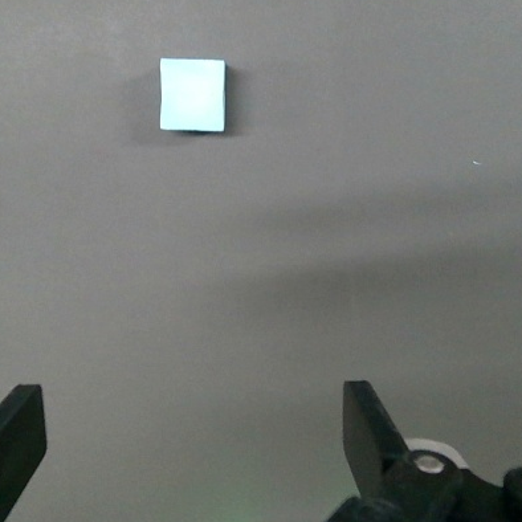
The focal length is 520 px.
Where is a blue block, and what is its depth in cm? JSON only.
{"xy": [192, 82], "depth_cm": 45.8}
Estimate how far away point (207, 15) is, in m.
0.495
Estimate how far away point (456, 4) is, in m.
0.489
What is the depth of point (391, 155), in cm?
52.5
